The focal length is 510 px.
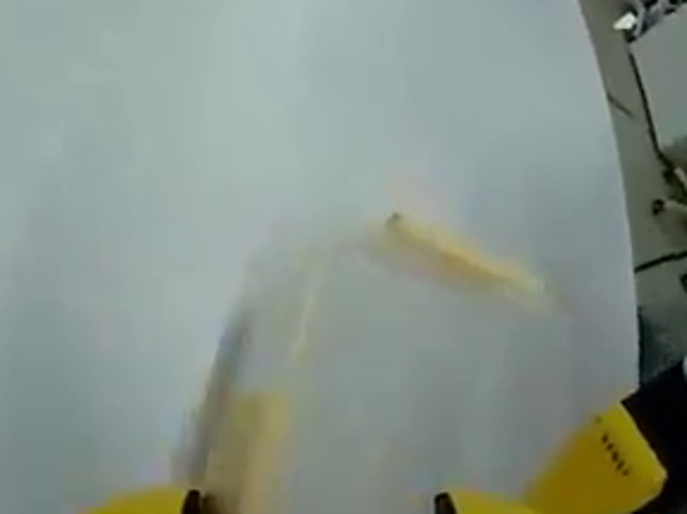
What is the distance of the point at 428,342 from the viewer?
0.768ft

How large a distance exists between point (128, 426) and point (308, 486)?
0.243 ft

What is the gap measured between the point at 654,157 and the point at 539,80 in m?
2.37

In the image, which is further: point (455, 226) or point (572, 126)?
point (572, 126)

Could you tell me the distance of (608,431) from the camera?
0.369ft

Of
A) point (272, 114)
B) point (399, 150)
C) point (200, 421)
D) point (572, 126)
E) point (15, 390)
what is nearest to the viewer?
point (15, 390)

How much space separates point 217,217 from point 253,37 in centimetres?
10.6

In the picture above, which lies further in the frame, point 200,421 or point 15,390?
point 200,421

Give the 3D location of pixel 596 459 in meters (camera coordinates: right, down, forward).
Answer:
(0.065, 0.051, 0.111)

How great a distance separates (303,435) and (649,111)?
2.85m

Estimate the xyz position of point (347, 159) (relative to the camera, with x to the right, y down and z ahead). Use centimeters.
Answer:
(0.2, -4.7, 24.5)

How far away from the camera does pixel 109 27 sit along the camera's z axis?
0.21 m

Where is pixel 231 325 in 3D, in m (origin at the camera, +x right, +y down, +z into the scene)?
(-0.044, 0.027, 0.194)

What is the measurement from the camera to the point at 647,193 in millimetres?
2034

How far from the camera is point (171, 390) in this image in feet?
0.58

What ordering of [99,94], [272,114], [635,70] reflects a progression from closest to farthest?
[99,94] → [272,114] → [635,70]

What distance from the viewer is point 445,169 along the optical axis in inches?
10.85

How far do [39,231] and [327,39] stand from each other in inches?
7.26

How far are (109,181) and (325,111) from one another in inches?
4.46

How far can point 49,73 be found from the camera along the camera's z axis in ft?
0.62

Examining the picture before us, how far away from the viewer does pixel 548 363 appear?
267 millimetres

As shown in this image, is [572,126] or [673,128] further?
[673,128]

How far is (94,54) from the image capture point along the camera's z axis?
201mm
